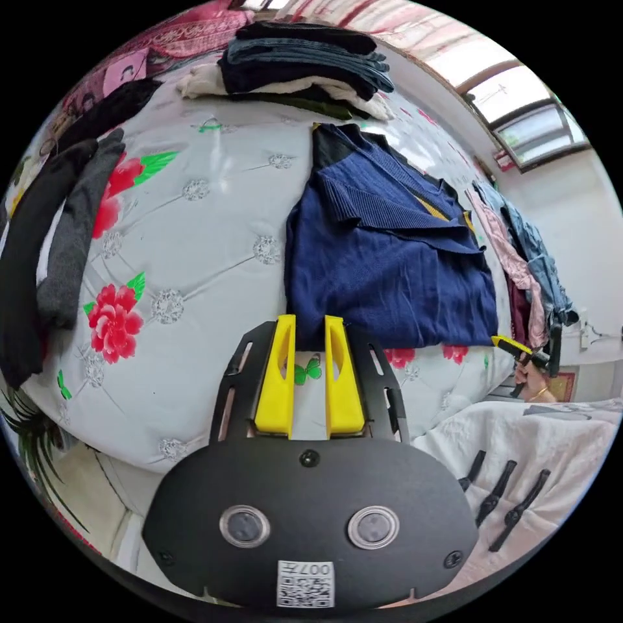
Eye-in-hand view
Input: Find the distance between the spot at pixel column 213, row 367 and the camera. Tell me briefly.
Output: Close to 16.6 cm.
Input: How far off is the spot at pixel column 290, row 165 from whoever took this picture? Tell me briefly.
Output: Roughly 22.5 cm.
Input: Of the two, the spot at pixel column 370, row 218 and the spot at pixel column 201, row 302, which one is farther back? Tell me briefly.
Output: Looks like the spot at pixel column 370, row 218.
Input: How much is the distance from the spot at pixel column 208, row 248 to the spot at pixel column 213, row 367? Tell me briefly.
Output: Looks like 13.0 cm.
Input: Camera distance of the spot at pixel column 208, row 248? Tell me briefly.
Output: Close to 17.9 cm.
